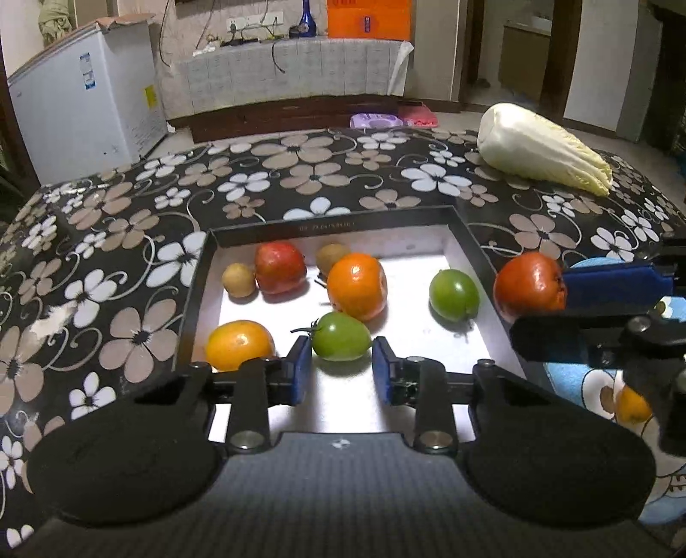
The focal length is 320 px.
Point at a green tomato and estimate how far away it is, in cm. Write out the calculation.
Location: (340, 342)
Endpoints: (341, 312), (341, 362)
Size in pixels = 362 - 312 = 50 px
Actual size ~ 2.6 cm
Depth = focal length * actual size / size in pixels = 320 * 2.6 / 50 = 16.6 cm
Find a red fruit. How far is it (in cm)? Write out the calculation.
Location: (280, 267)
Endpoints: (274, 241), (286, 294)
Size in pixels = sqrt((286 - 274)**2 + (294 - 241)**2) = 54 px
Actual size ~ 3.5 cm
Depth = focal length * actual size / size in pixels = 320 * 3.5 / 54 = 20.7 cm
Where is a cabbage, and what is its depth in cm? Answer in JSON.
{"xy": [540, 148], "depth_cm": 29.3}
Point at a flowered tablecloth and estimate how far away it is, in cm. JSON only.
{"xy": [128, 223], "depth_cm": 28.6}
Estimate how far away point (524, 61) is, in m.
2.21
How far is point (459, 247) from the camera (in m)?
0.21
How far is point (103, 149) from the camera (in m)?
1.25
